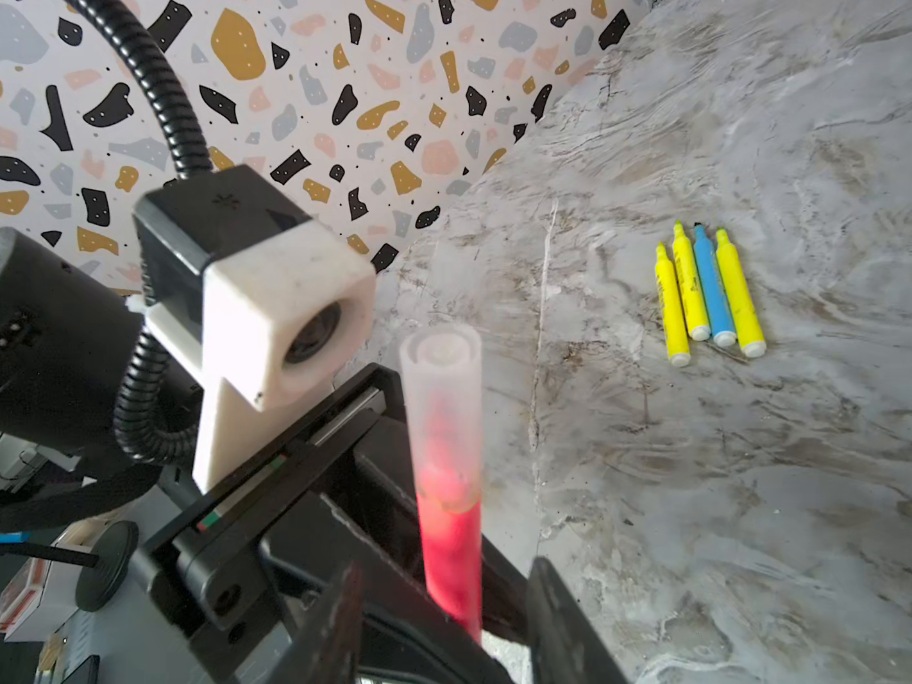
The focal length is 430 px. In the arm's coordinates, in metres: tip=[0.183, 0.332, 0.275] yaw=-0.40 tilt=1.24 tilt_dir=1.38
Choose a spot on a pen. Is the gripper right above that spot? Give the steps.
Pen: at (451, 554)
Where the gripper would land: (472, 595)
Error right in the picture ≈ 0.001 m
Error up in the picture ≈ 0.006 m
Picture right, in the arm's axes = (cos(yaw), sin(yaw)) = (cos(-0.40), sin(-0.40)) = (0.921, -0.389)
Picture up, in the arm's axes = (-sin(yaw), cos(yaw)) = (0.389, 0.921)
Move = error right × picture right + error up × picture up = 0.001 × (0.921, -0.389) + 0.006 × (0.389, 0.921) = (0.003, 0.005) m
New position = tip + move = (0.183, 0.332) + (0.003, 0.005) = (0.186, 0.337) m
Distance to move = √(0.003² + 0.005²) = 0.006 m
Lined up (within 0.02 m)? 0.006 < 0.02, so yes
